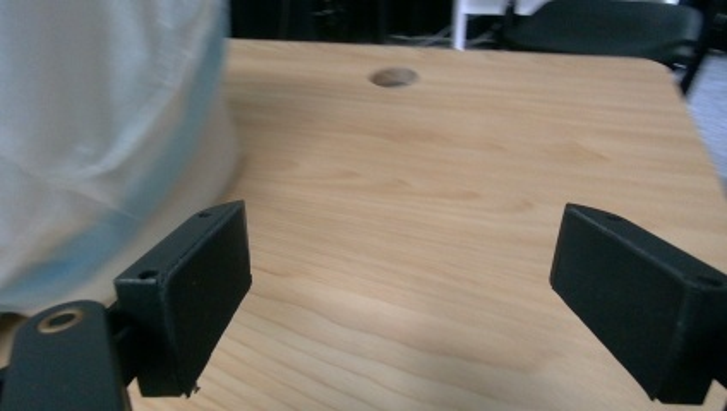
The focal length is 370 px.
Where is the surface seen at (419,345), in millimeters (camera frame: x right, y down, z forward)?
(26, 66, 175)

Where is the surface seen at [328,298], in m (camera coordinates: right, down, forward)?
(-0.018, 0.050, 0.198)

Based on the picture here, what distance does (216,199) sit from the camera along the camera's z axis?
0.858 feet

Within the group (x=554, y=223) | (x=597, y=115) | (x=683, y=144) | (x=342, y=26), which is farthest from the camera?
(x=342, y=26)

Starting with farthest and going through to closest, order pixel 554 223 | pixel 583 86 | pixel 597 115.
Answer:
1. pixel 583 86
2. pixel 597 115
3. pixel 554 223

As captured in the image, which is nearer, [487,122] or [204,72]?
[204,72]

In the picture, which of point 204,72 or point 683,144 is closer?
point 204,72

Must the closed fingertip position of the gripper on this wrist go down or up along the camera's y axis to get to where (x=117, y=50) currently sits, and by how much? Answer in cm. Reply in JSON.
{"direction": "up", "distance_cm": 7.1}

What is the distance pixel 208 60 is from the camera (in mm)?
196

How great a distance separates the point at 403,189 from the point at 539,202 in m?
0.087

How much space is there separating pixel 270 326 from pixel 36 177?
4.62 inches

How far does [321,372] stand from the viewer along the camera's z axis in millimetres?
170

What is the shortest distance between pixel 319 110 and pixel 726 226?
30.2 centimetres

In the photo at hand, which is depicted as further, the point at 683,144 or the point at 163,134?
the point at 683,144

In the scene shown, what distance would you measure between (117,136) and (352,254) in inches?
5.14

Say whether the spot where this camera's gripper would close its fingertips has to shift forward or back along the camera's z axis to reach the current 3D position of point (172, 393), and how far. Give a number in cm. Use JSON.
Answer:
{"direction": "back", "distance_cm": 4.7}

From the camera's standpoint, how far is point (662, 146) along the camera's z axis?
0.264 m

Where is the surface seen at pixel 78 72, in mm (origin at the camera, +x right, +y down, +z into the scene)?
(-111, -51, 143)

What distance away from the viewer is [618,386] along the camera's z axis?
153mm

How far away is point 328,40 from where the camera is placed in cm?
179.8

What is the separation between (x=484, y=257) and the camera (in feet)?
0.682

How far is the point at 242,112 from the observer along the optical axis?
0.368 metres

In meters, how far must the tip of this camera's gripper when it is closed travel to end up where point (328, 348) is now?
0.094

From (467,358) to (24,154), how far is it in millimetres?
198

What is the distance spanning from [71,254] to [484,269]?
0.204 m

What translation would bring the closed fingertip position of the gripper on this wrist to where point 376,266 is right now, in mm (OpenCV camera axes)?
(-1, 28, 99)

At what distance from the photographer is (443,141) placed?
0.295 meters
